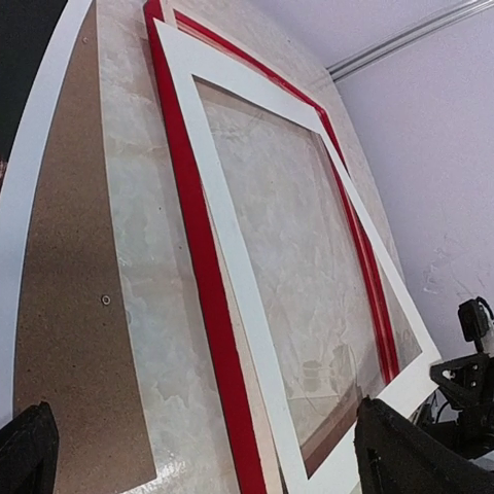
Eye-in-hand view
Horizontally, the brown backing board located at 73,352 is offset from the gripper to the left.
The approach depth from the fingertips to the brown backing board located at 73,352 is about 1.9 inches.
